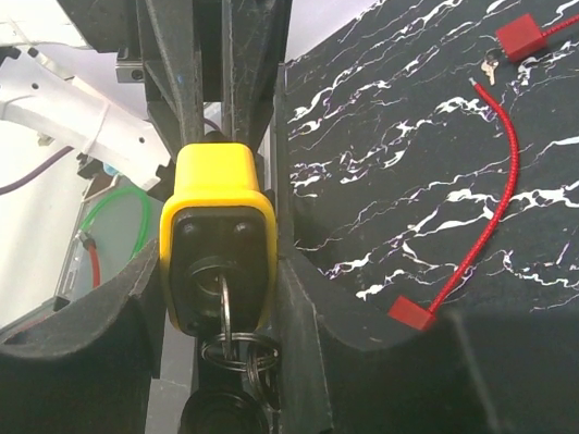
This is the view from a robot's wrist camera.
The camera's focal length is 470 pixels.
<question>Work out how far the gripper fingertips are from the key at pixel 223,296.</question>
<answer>approx 1.2 inches</answer>
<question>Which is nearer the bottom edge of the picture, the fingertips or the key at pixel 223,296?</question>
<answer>the key at pixel 223,296</answer>
